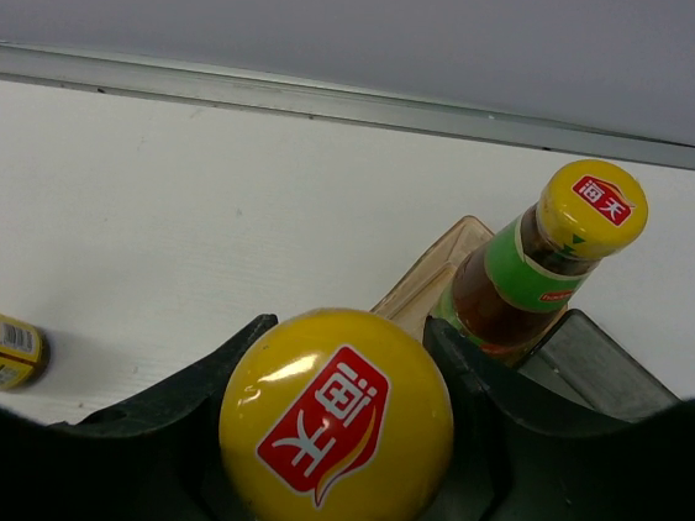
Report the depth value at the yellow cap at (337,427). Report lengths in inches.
2.9 in
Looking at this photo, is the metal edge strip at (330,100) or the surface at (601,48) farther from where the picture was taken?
the metal edge strip at (330,100)
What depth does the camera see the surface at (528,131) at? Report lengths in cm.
41.2 cm
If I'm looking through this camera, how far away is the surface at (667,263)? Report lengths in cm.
35.7 cm
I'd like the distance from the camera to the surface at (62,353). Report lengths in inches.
12.7 in
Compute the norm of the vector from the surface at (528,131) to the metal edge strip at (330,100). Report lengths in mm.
171 mm
